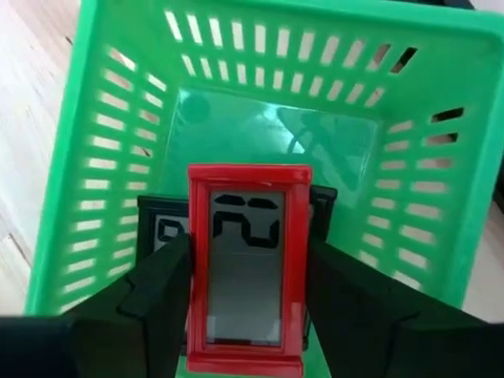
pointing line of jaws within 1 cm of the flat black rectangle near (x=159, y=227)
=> no
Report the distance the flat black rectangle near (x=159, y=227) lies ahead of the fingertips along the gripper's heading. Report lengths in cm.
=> 2.6 cm
